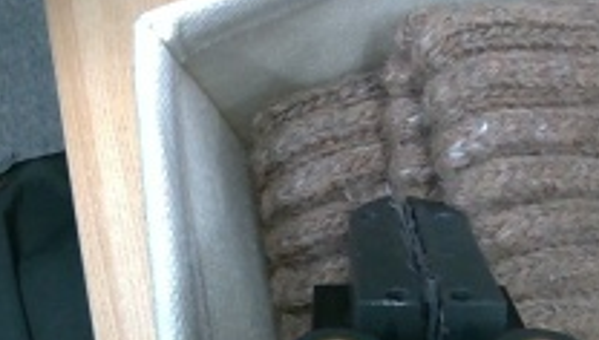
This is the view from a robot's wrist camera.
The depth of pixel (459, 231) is 94 mm.
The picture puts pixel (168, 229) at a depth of 85 mm.
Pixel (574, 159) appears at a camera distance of 117 mm.
